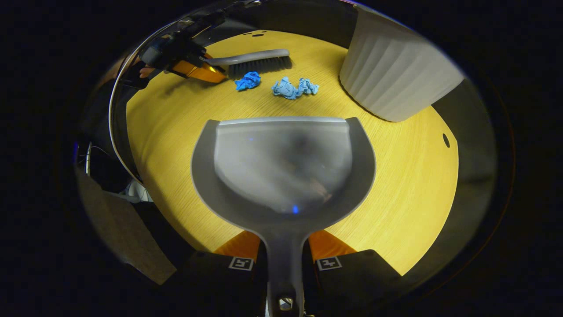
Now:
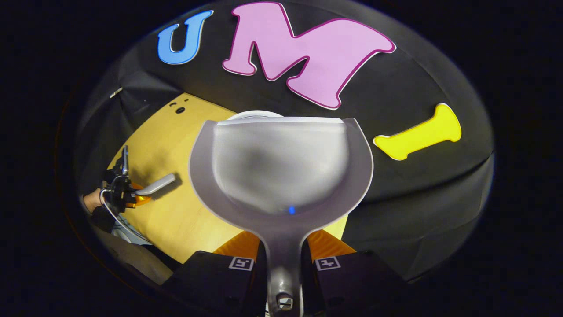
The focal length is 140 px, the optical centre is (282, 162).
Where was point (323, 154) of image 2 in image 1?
moved
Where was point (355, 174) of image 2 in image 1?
moved
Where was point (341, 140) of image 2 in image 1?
moved
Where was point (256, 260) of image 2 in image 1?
on the gripper
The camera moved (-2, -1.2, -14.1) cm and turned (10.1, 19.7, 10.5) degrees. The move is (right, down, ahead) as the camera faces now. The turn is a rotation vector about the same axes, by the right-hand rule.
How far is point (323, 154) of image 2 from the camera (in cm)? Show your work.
Match in image 1: it moved, so can't triangulate
Depth ~ 16.2 cm
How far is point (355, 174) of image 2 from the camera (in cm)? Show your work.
Match in image 1: it moved, so can't triangulate
Depth ~ 14.1 cm
